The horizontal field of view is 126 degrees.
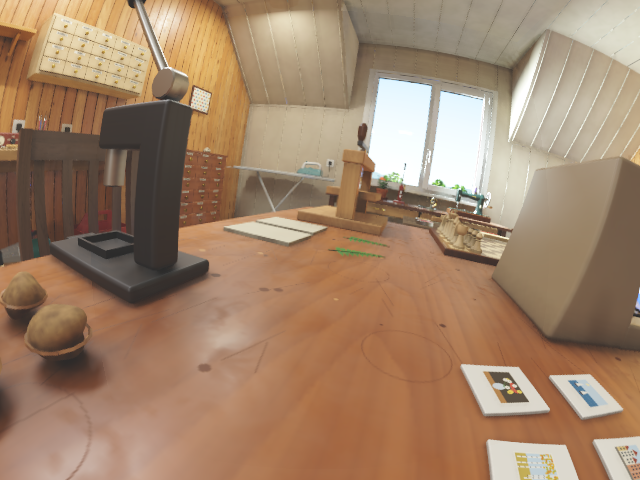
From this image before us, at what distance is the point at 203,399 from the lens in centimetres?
11.3

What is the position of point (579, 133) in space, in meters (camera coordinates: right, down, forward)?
(2.711, -1.113, 2.050)

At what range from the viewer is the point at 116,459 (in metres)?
0.066

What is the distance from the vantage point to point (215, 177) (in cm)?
255.5

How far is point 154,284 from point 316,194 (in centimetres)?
310.4

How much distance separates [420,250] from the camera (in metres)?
0.553

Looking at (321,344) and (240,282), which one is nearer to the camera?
(321,344)

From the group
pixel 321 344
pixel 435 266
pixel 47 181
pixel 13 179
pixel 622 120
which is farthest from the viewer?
pixel 622 120

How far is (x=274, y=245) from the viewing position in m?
0.415

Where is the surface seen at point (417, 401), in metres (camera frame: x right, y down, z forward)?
(0.052, 0.086, 0.133)

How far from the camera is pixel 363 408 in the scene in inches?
4.93

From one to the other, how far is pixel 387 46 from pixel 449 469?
3.573m

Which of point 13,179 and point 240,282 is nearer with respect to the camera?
point 240,282

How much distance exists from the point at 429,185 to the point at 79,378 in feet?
10.250

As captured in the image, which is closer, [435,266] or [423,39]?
[435,266]

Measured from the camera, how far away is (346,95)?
2839 millimetres

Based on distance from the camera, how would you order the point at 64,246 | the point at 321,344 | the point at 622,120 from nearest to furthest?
the point at 321,344 < the point at 64,246 < the point at 622,120

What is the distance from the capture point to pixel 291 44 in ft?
8.078

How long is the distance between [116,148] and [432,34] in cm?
313.3

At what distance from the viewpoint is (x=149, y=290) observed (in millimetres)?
191

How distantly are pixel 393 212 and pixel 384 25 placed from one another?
6.263ft

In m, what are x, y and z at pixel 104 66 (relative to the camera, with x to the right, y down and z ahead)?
(-1.322, -1.065, 1.221)

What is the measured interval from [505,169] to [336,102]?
197.8 centimetres
